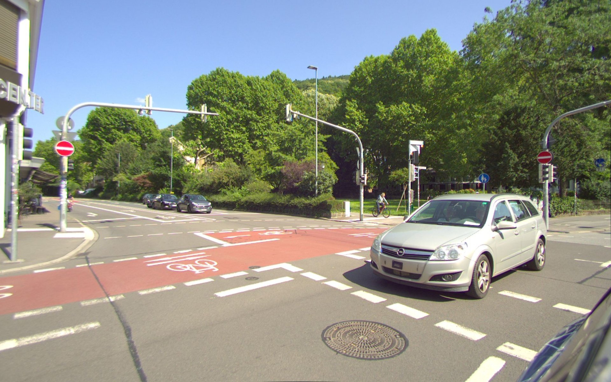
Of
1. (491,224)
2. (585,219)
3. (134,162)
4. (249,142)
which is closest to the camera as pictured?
(491,224)

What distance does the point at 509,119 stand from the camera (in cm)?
2132

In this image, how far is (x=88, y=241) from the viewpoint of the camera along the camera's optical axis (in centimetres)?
1032

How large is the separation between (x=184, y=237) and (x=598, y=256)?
11685 millimetres

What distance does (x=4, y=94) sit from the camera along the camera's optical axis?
9.41m

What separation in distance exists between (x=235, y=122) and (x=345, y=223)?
5812 cm

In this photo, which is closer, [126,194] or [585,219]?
[585,219]

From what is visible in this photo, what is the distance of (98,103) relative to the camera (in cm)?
1340

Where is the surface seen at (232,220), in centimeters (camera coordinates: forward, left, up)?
(1728, 377, -175)

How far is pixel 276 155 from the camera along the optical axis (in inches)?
1469

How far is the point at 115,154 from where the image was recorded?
70251 millimetres

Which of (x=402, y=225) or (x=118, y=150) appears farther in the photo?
(x=118, y=150)

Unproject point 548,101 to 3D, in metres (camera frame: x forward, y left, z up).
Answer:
(24.93, -19.48, 6.56)

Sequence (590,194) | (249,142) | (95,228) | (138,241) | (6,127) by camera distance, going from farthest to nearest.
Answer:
(249,142) > (590,194) > (95,228) > (6,127) > (138,241)

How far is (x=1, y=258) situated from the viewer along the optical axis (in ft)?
24.0

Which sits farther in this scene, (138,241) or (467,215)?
(138,241)

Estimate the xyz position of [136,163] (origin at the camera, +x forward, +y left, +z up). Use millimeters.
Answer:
(61313, 31934, 4462)

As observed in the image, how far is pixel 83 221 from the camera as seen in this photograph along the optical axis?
1835 centimetres

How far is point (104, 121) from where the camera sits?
7729 cm

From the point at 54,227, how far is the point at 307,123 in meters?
30.3

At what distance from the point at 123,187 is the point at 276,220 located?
2385 inches

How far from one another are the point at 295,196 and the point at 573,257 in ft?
60.9

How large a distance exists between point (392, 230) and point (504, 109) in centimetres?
2105
